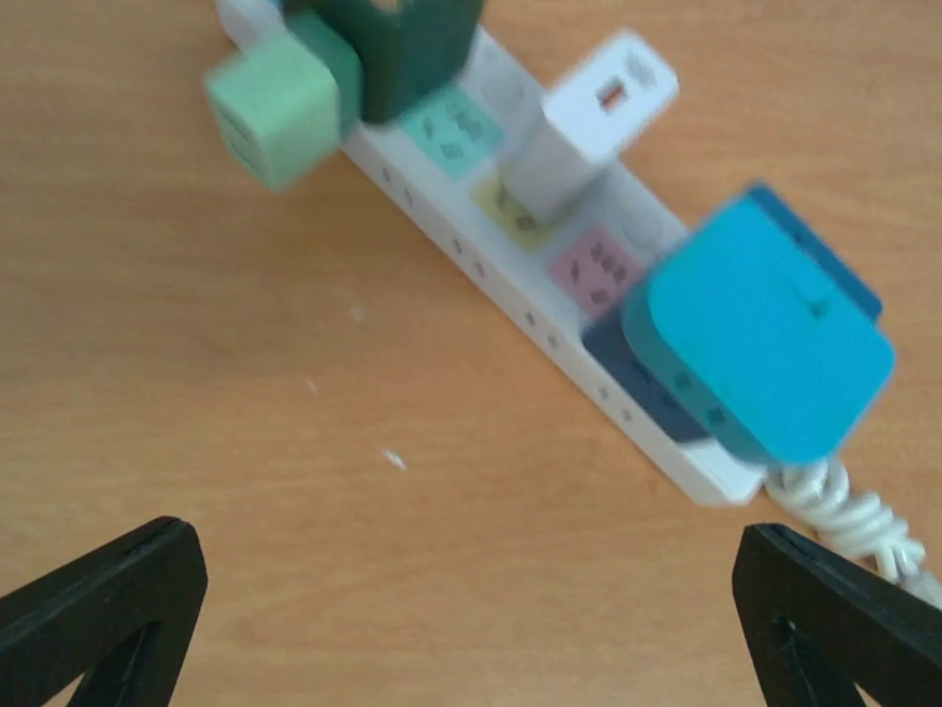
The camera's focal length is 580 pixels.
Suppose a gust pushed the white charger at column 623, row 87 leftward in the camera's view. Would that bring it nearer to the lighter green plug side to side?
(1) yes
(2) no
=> 1
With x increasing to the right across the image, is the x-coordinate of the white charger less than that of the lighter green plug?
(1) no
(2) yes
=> 1
